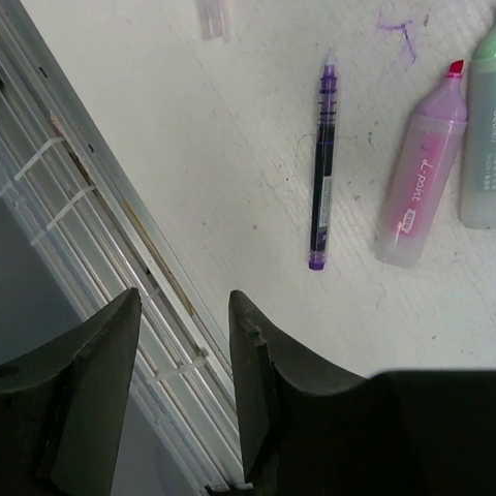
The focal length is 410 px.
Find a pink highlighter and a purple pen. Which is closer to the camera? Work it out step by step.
Pink highlighter: at (438, 126), depth ≈ 18.9 cm
Purple pen: at (320, 217), depth ≈ 23.6 cm
Depths: 18.9 < 23.6
Closer to the camera: pink highlighter
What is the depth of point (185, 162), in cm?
27.3
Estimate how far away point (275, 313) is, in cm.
28.3
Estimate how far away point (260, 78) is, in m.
0.23
